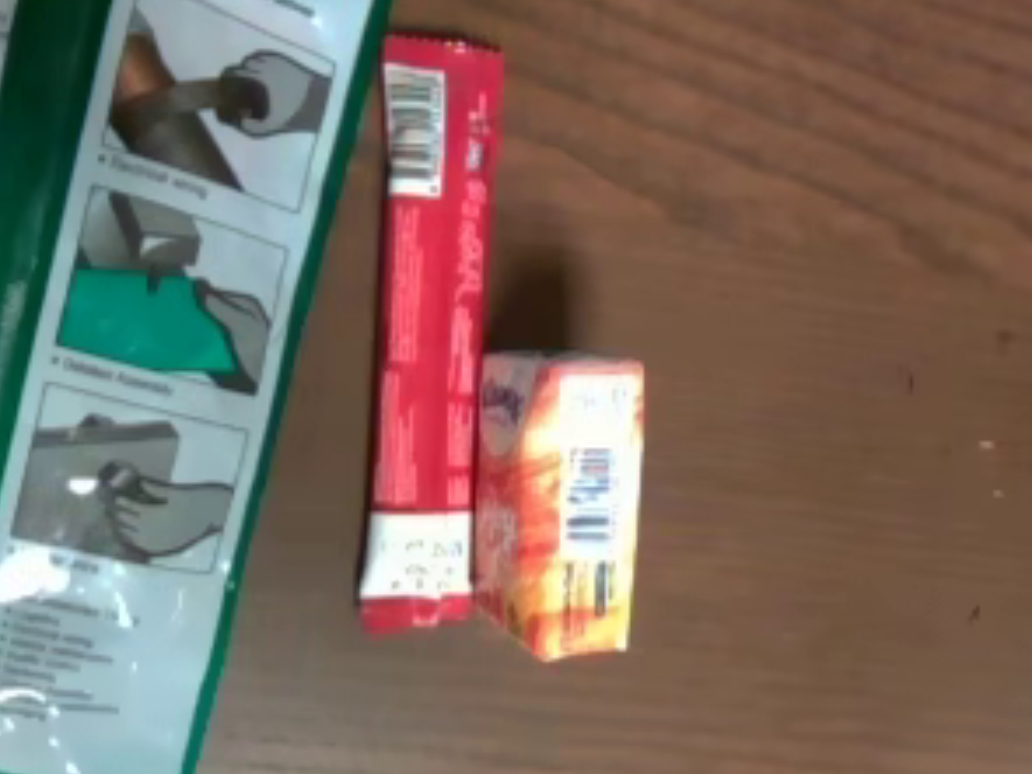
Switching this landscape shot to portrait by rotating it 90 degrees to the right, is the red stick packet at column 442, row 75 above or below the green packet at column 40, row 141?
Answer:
below
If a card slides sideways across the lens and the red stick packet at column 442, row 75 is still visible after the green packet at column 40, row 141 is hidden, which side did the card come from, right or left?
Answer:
left
